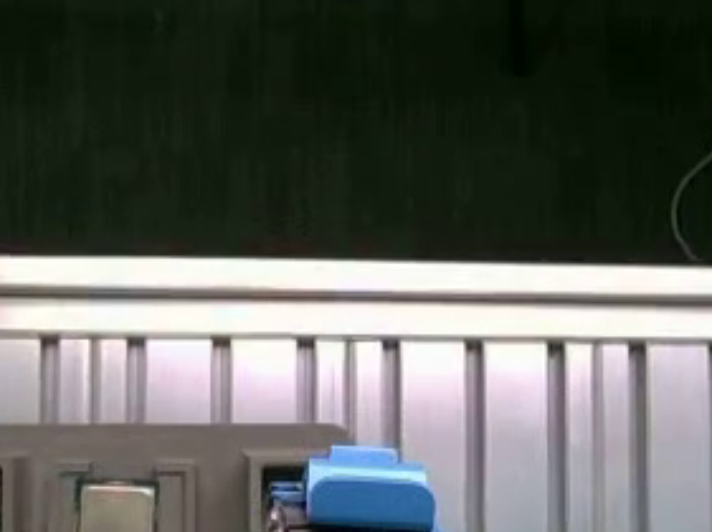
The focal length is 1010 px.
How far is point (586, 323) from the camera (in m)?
0.48
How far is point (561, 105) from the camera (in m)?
1.33
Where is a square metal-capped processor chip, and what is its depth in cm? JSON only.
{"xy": [115, 507], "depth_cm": 44.0}
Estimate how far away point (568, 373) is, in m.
0.48
